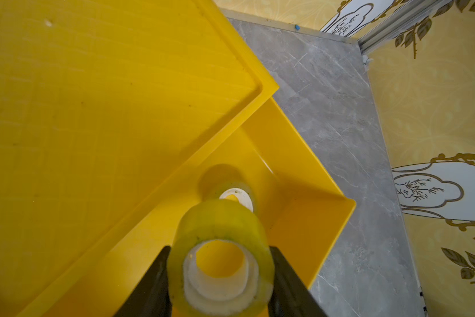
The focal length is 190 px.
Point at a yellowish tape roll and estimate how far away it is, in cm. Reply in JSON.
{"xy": [218, 300], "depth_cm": 8.4}
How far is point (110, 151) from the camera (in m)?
0.095
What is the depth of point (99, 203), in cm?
8.9
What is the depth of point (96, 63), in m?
0.102
